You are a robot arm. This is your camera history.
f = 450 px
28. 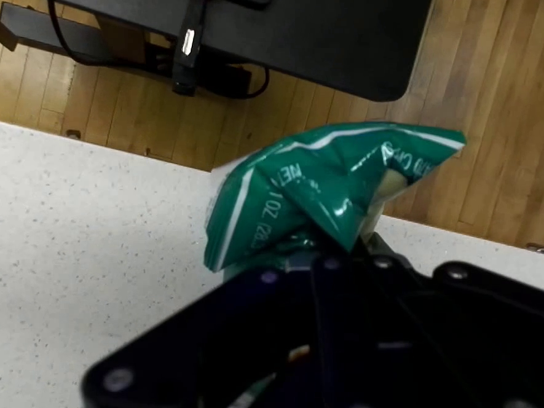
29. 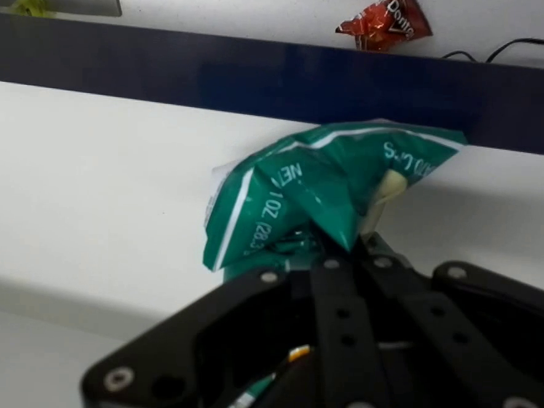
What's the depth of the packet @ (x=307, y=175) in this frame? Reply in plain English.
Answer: Depth: 0.137 metres.
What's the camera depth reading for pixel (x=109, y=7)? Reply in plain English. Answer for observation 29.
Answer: Roughly 0.880 metres from the viewpoint.
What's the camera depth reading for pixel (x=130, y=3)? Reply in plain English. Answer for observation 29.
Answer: Roughly 0.866 metres from the viewpoint.
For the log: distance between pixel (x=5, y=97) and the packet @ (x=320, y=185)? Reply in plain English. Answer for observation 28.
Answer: I get 1.142 metres.
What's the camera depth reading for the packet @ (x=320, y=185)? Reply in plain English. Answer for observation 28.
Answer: I'd estimate 0.135 metres.
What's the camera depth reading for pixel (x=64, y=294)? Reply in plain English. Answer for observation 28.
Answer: That's 0.369 metres.
